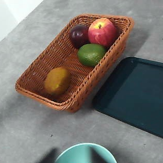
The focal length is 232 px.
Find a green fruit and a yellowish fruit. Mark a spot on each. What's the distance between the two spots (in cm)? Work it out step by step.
Green fruit: pixel (90, 54), depth ≈ 53.9 cm
Yellowish fruit: pixel (56, 80), depth ≈ 53.4 cm
Offset in the image plane ≈ 9.8 cm
Depth offset = 53.9 − 53.4 = 0.5 cm
Total distance = √(offset in the image plane² + depth offset²) = √(9.8² + 0.5²) = 9.8 cm
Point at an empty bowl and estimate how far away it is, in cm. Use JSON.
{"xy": [106, 155], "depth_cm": 38.7}
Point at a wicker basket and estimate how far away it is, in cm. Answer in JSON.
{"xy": [38, 86], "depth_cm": 60.7}
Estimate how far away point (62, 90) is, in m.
0.539
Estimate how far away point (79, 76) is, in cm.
58.2
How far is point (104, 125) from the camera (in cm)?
47.4
